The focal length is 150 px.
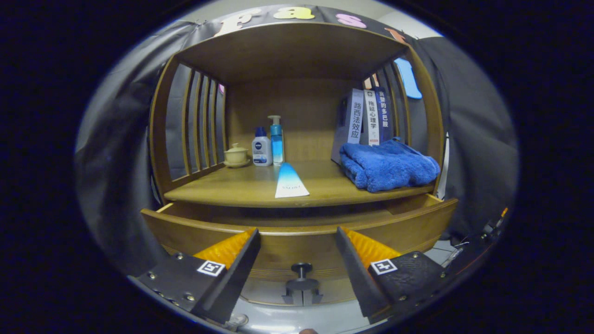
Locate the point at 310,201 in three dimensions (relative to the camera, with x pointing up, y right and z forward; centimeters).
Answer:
(-4.6, 1.2, 21.4)

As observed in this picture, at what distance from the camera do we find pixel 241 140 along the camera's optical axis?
541 mm

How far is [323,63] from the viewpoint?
0.351 metres

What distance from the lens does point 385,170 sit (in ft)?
0.686

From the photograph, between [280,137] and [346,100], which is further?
[280,137]

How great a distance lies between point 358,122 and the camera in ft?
1.179

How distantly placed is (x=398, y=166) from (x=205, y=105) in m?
0.519

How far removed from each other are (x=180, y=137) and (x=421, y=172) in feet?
2.614

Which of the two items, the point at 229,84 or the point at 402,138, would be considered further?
the point at 229,84

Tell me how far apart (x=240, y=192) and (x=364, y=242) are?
214mm

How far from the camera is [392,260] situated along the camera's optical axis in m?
0.066

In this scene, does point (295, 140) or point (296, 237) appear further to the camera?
point (295, 140)

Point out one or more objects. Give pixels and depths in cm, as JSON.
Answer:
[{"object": "folded blue towel", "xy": [388, 167], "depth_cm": 20.9}, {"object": "wooden drawer", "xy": [297, 240], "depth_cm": 14.7}, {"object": "blue pump bottle", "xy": [276, 141], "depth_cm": 47.4}, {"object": "blue-and-white tube", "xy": [288, 182], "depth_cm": 28.8}, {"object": "countertop", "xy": [241, 188], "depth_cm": 26.9}, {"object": "small lidded cup", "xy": [236, 155], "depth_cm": 45.3}]

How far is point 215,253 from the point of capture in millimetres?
84

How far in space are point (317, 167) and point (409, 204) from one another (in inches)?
10.69

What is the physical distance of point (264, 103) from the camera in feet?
1.647

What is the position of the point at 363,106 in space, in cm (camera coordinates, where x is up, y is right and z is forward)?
(20.8, 16.8, 35.2)

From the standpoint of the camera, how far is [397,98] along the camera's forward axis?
11.61 inches
